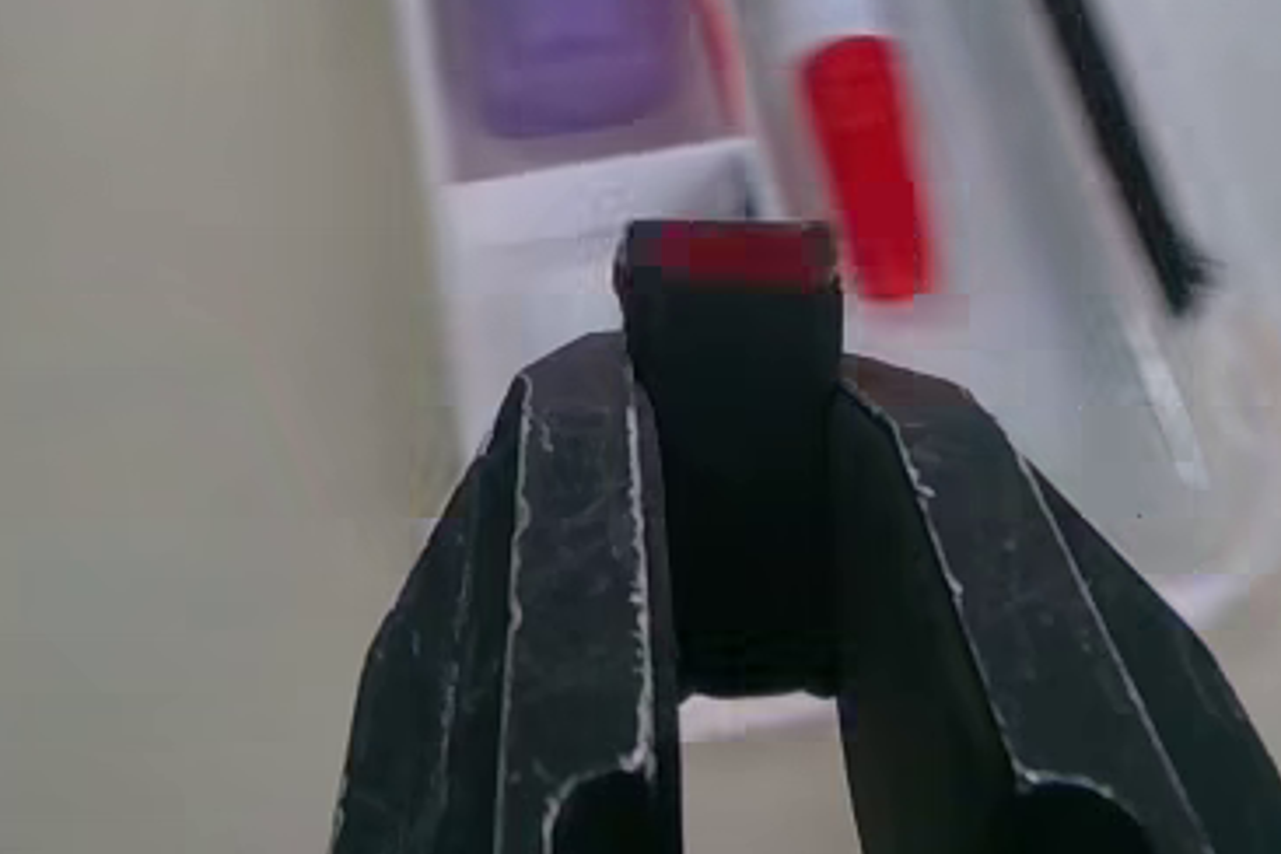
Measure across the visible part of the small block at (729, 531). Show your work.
Real size ≈ 3.0 cm
Opposite edges: (729, 225), (729, 698)
Size in pixels = 698 - 225 = 473 px
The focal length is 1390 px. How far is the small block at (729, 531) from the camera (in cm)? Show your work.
Distance = focal length × real size / size in pixels = 1390 × 3.0 / 473 = 8.8 cm
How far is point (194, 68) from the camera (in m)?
0.18
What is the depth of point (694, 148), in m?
0.17
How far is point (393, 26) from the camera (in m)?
0.19
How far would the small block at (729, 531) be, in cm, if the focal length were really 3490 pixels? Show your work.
Distance = focal length × real size / size in pixels = 3490 × 3.0 / 473 = 22.1 cm
